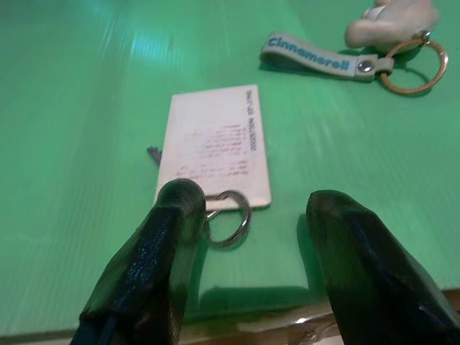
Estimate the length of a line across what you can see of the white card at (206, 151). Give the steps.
True span ≈ 5.3 cm
Edge pixels: (161, 157), (263, 144)
Span in the image = √((263 - 161)² + (157 - 144)²) = 103 px
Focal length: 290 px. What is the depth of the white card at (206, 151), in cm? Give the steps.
Depth = focal length · true span / span in the image = 290 · 5.3 / 103 = 14.9 cm
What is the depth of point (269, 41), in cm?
17.2
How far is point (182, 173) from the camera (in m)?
0.144
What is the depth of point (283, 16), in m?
0.222
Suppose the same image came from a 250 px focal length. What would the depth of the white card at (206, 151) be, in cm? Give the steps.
Depth = focal length · true span / span in the image = 250 · 5.3 / 103 = 12.9 cm
